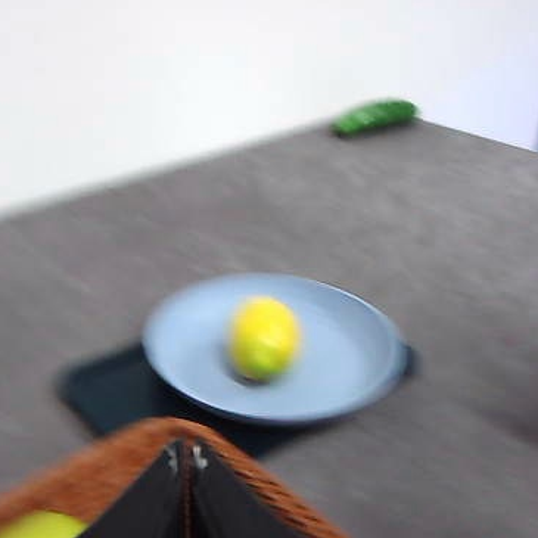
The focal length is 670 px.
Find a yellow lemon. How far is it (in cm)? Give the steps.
Position in the image: (264, 338)
Edge pixels: (263, 297), (263, 382)
Apparent size = 382 - 297 = 85 px
Actual size: about 7.0 cm
Depth = focal length * actual size / apparent size = 670 * 7.0 / 85 = 55.2 cm
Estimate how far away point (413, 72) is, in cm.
117.5
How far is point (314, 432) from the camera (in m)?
0.50
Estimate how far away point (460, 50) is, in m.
1.22
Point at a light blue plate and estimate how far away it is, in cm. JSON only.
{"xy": [353, 360], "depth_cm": 55.7}
